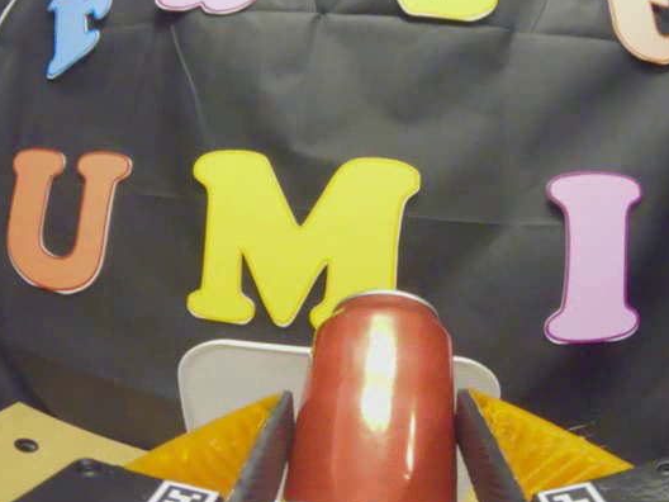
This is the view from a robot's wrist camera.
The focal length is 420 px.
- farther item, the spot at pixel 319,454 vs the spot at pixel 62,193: The spot at pixel 62,193
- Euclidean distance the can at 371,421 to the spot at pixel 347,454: 14mm
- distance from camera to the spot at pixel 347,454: 103mm
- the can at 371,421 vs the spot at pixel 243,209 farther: The spot at pixel 243,209
